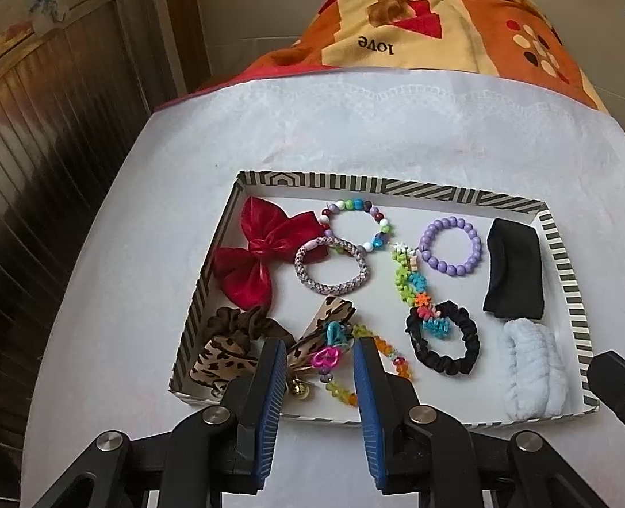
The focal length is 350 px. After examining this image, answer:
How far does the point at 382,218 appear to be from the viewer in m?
0.34

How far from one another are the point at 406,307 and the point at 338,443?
127 mm

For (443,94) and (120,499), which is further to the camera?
(443,94)

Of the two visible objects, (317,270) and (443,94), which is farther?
(443,94)

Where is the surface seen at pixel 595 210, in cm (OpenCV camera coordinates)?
(38.4, -6.1, 36.3)

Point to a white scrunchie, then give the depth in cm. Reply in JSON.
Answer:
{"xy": [533, 377], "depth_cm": 21.1}

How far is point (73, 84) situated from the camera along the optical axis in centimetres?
38.5

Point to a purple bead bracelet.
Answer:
(449, 248)

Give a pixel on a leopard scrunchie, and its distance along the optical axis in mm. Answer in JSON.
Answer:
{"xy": [229, 348], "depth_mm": 211}

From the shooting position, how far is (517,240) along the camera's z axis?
295mm

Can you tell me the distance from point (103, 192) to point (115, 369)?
364 mm

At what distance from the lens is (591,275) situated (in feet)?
1.00

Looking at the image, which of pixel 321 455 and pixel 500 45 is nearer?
pixel 321 455

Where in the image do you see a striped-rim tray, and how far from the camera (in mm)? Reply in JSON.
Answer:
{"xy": [378, 186], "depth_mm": 343}

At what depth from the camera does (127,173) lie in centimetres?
39.9

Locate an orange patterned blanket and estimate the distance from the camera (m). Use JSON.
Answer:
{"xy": [436, 26], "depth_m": 0.440}

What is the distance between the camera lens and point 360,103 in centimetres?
41.4

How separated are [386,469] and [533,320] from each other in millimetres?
282

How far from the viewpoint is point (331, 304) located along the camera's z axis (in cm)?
27.5

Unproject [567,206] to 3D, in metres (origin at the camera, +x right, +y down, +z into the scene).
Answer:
(0.328, -0.063, 0.366)

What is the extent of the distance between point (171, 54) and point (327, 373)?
707 millimetres

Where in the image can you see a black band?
(513, 276)

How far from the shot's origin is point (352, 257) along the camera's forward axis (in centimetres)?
32.5
